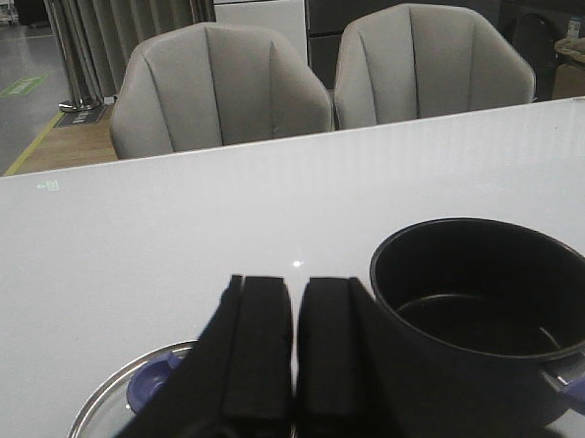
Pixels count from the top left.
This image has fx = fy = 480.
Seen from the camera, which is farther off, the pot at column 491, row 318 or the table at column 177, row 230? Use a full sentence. In terms of distance to the camera, between the pot at column 491, row 318 and the table at column 177, row 230 the larger belongs to the table.
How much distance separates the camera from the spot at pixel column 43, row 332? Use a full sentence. In camera coordinates, the spot at pixel column 43, row 332 has a depth of 0.489 m.
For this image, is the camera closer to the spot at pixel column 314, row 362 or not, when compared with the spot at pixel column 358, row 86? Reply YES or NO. YES
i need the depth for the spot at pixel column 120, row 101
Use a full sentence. As far as I can tell, the spot at pixel column 120, row 101 is 1.025 m from the camera.
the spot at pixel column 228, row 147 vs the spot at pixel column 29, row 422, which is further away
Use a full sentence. Of the spot at pixel column 228, row 147 and the spot at pixel column 29, row 422, the more distant from the viewpoint is the spot at pixel column 228, row 147.
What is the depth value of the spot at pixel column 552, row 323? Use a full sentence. The spot at pixel column 552, row 323 appears at a camera distance of 0.407 m.
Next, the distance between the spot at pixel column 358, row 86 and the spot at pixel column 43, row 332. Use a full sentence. The straight-line distance between the spot at pixel column 358, row 86 and the spot at pixel column 43, row 332 is 0.864 m.
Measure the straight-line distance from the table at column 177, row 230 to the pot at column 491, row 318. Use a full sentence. The real-world distance between the table at column 177, row 230 and the pot at column 491, row 318 is approximately 0.394 m.
